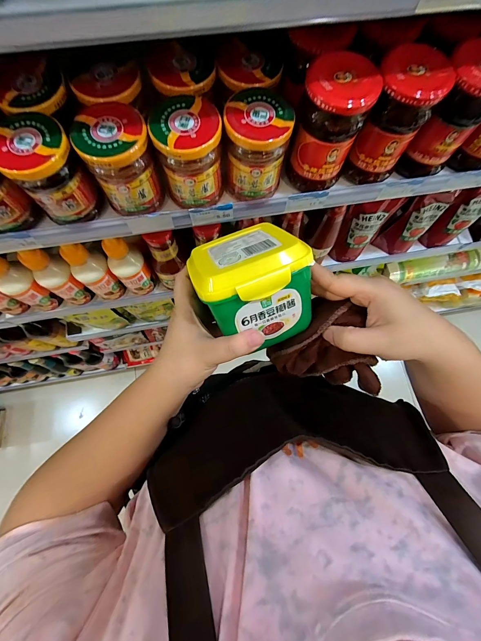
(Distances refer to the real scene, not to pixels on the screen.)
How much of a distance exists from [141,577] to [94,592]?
0.107 ft

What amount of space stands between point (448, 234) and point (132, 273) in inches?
22.87

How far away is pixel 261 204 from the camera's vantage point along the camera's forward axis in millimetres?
340

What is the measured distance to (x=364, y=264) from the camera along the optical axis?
0.64 metres

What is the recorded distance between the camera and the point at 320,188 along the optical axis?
331mm

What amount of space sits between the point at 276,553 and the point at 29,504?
23.0 centimetres

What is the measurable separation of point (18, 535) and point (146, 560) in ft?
0.47

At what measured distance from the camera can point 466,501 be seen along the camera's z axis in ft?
0.57

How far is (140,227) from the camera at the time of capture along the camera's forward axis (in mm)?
334

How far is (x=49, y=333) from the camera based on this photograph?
711 mm

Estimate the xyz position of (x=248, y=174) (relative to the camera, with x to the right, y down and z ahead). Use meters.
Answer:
(0.008, -0.151, 0.296)

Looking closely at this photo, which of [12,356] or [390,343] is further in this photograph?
[12,356]

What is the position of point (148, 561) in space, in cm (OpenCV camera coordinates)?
(-5.6, 14.6, 17.4)

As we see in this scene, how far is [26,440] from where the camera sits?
124.7cm

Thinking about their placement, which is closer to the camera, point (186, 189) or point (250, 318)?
point (250, 318)

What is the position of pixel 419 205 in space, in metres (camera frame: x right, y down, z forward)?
(0.290, -0.185, 0.463)

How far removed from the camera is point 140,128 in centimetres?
25.3

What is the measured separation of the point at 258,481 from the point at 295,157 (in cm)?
31.4

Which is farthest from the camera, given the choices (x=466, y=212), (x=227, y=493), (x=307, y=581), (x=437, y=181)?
(x=466, y=212)

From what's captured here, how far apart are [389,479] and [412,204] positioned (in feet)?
1.43

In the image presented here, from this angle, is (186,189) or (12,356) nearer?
(186,189)

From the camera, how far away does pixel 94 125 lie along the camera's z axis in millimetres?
253

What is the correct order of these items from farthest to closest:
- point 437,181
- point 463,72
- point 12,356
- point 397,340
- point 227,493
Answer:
point 12,356
point 437,181
point 463,72
point 397,340
point 227,493
